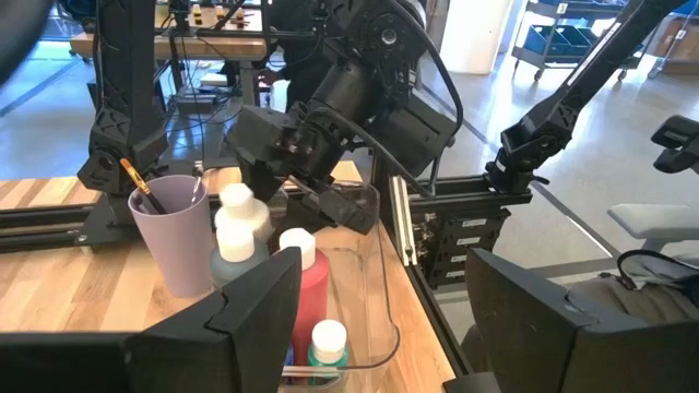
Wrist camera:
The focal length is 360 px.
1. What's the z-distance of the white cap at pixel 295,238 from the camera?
276 millimeters
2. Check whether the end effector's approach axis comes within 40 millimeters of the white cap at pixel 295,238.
nope
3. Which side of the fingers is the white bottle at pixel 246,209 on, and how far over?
left by 104 millimeters
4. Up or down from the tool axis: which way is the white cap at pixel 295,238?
down
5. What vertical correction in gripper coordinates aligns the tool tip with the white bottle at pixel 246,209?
down by 60 millimeters
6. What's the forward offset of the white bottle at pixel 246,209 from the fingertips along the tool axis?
195 millimeters
